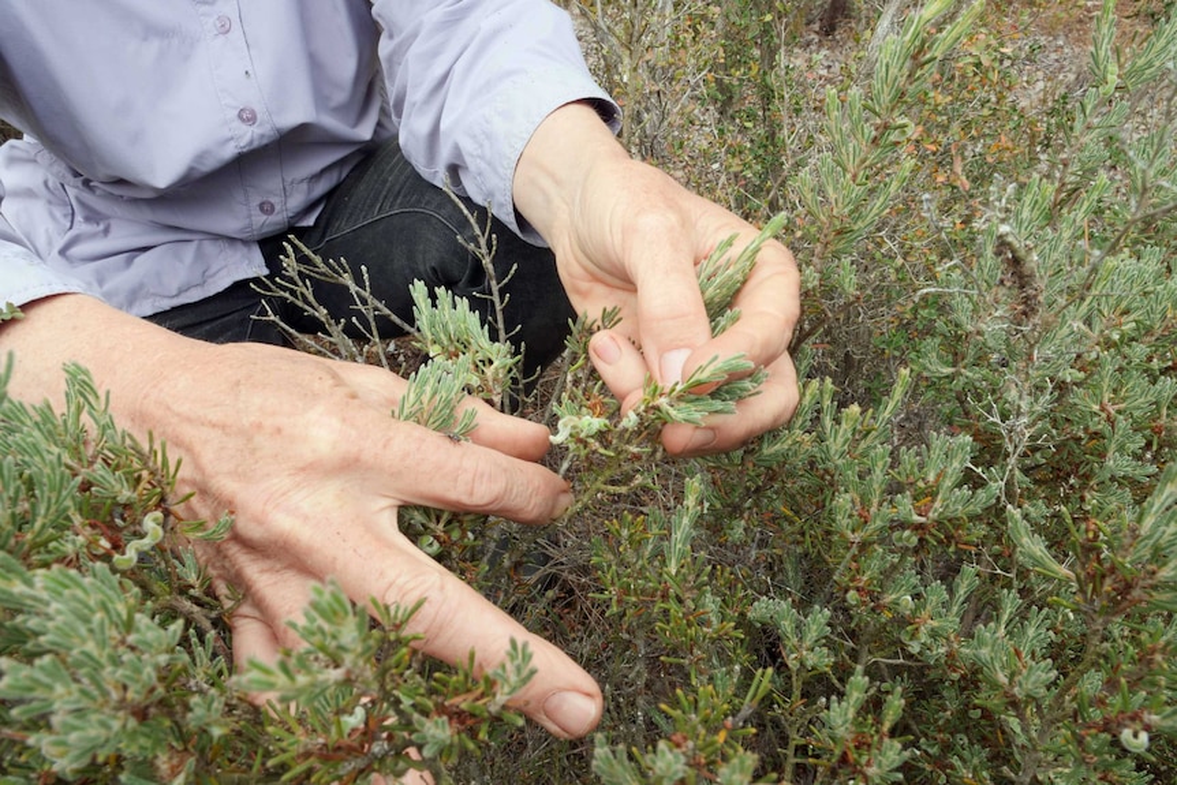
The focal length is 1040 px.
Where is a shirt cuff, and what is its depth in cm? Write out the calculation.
Position in the image: (520, 131)
Edges: (490, 206), (574, 70)
Span in the image = √((574 − 490)² + (206 − 70)²) = 160 px
Physical span ≈ 9.5 cm
Distance from the camera = focal length × physical span / span in the image = 1040 × 9.5 / 160 = 61.8 cm
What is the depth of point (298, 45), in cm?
66.7
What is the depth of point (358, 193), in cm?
74.8
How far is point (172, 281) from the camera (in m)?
0.690
